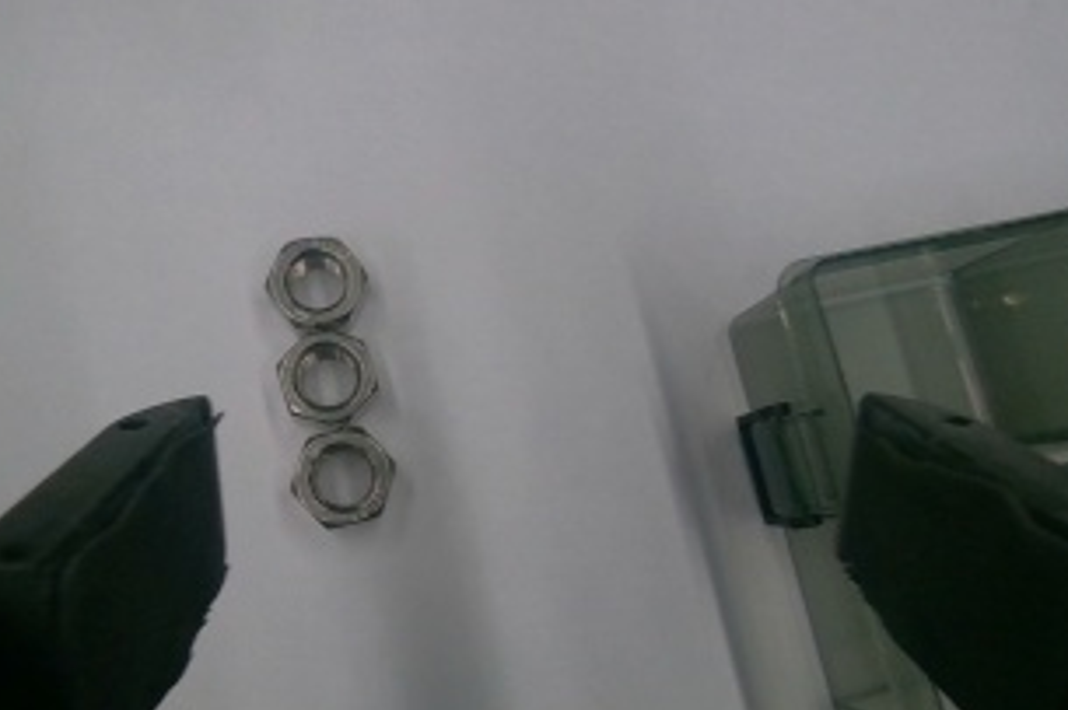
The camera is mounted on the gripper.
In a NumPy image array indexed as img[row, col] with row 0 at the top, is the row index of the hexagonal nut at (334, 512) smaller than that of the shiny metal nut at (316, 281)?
no
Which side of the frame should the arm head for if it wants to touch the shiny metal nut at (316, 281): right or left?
left
